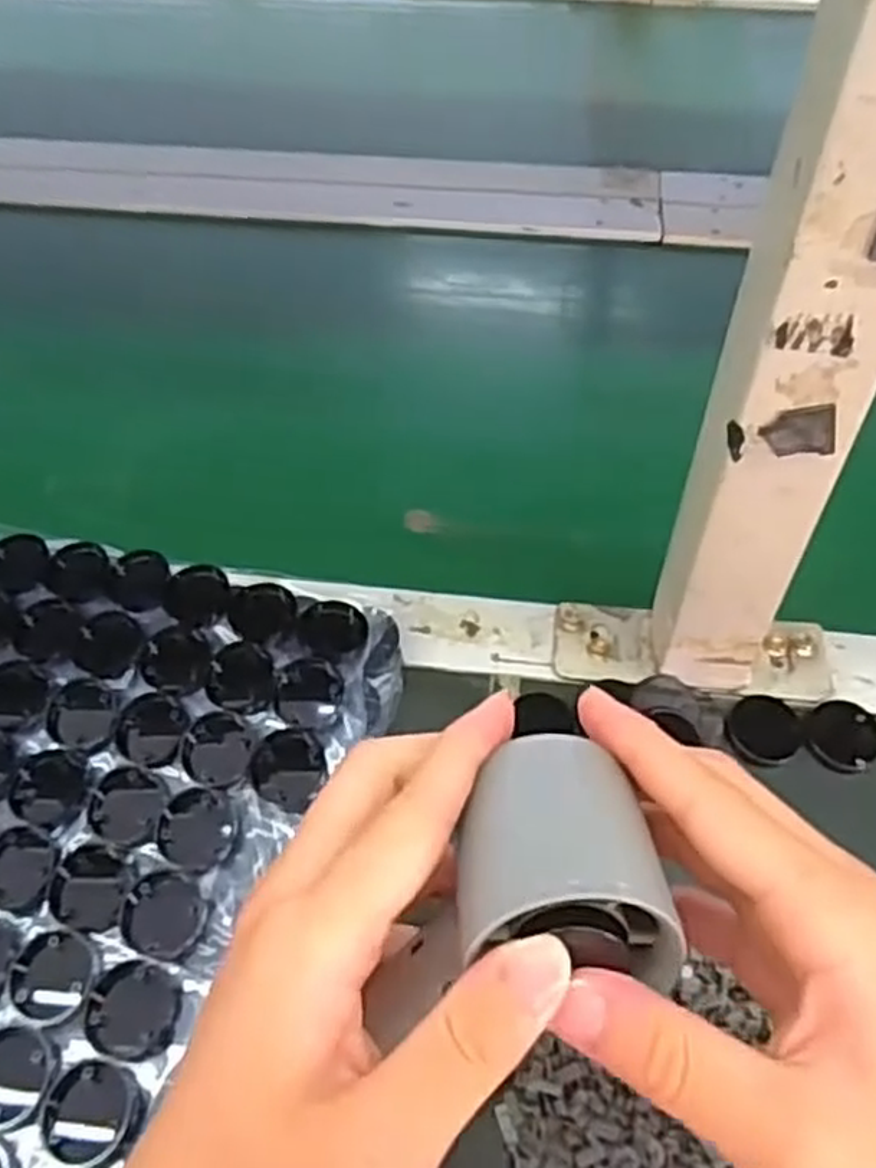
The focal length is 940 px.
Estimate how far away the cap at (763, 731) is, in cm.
40.4
